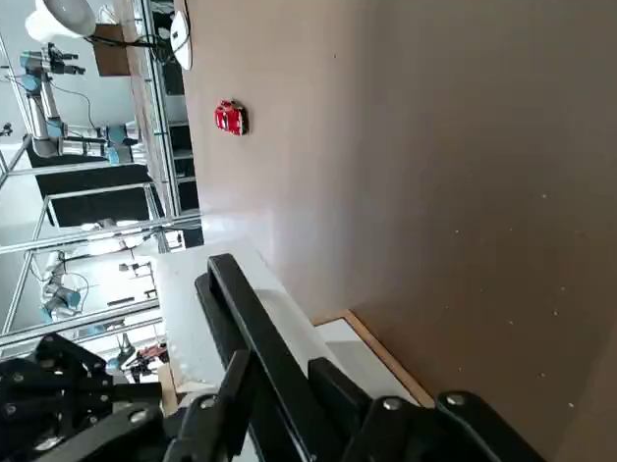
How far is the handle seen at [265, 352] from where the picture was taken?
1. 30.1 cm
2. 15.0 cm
2

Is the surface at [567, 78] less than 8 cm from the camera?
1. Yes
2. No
2

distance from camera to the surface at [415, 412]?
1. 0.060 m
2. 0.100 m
2

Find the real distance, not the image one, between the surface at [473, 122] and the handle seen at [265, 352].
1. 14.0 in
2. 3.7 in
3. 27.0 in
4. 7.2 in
4

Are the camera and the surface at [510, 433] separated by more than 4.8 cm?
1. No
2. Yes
2

